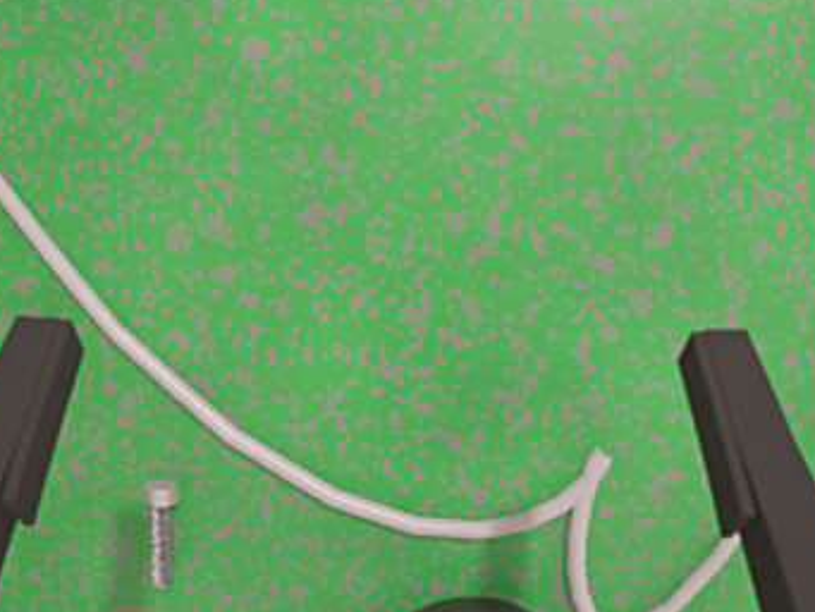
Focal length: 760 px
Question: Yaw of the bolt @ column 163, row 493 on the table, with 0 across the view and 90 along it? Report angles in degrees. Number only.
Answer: 84

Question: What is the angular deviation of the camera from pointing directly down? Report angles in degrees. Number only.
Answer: 9

